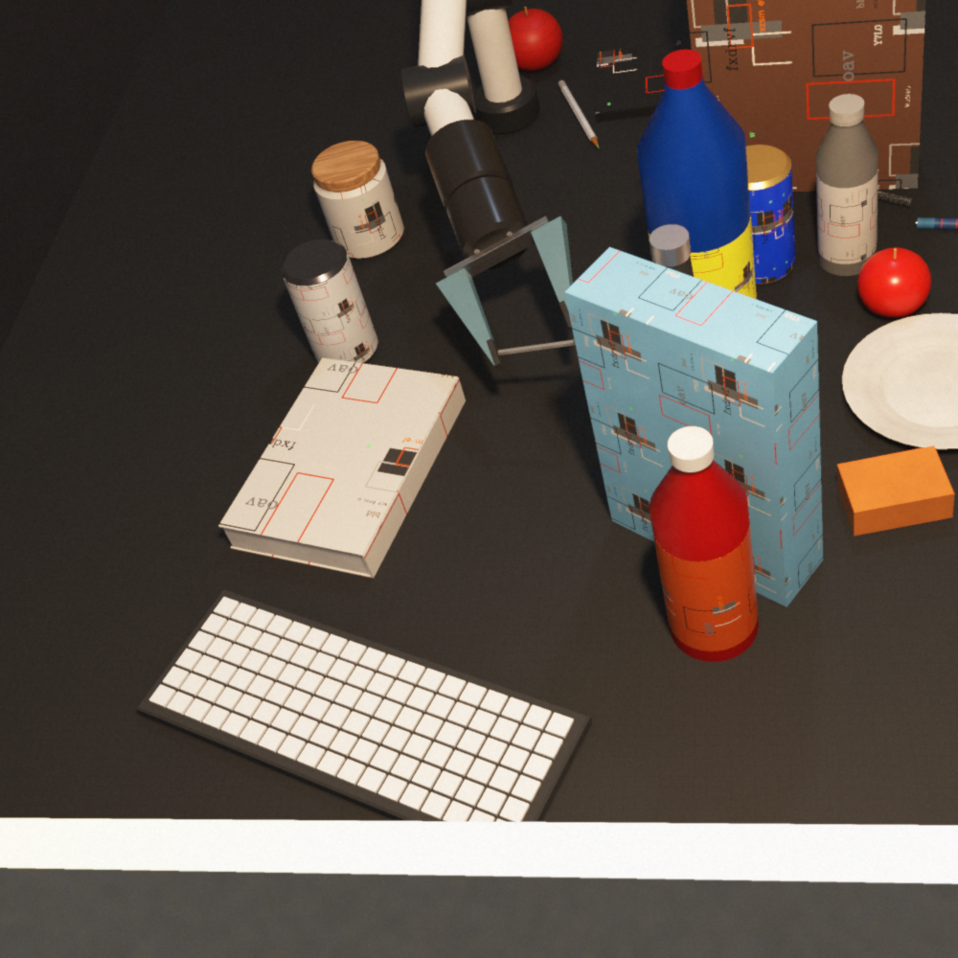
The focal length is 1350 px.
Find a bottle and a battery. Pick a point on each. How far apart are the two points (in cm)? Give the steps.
Bottle: at (847, 190), depth ≈ 123.0 cm
Battery: at (937, 223), depth ≈ 131.5 cm
Offset across the image ≈ 11.2 cm
Depth offset = 131.5 − 123.0 = 8.5 cm
Straight-line distance = √(offset across the image² + depth offset²) = √(11.2² + 8.5²) = 14.1 cm
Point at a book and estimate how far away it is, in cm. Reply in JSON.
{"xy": [345, 466], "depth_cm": 122.9}
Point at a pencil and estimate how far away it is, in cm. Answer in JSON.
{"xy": [578, 112], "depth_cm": 156.1}
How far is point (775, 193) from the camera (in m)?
1.240
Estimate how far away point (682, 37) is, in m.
1.633
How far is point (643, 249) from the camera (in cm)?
139.2
